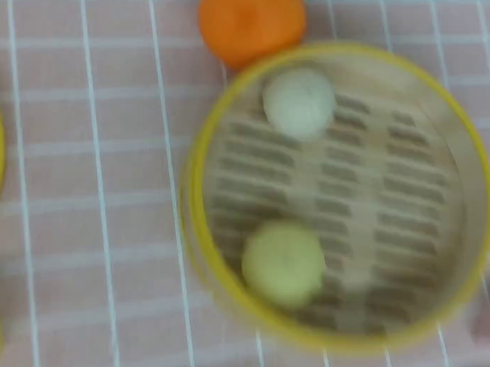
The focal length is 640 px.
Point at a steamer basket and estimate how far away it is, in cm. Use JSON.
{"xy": [387, 183], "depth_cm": 46.8}
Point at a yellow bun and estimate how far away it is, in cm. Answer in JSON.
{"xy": [283, 261], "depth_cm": 39.9}
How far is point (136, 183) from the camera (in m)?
0.451
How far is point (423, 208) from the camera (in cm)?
46.9
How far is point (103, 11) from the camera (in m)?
0.468
